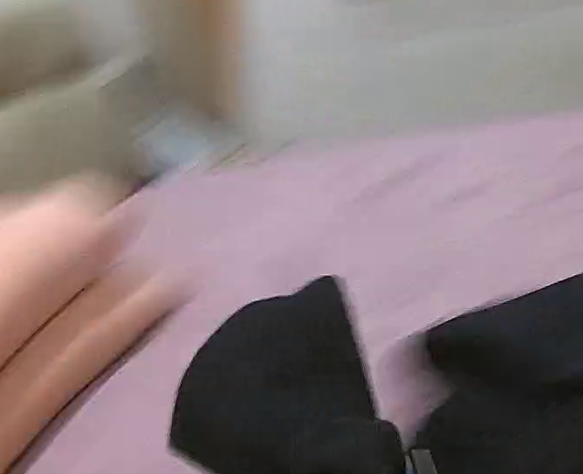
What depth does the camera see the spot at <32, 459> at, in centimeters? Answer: 58.2 centimeters
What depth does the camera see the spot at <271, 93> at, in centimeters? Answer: 215.7 centimeters
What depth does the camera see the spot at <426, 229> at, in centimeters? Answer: 84.4 centimeters
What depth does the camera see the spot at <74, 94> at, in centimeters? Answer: 153.0 centimeters
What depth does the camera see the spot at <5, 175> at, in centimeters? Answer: 128.9 centimeters
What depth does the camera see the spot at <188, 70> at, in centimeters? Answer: 210.2 centimeters
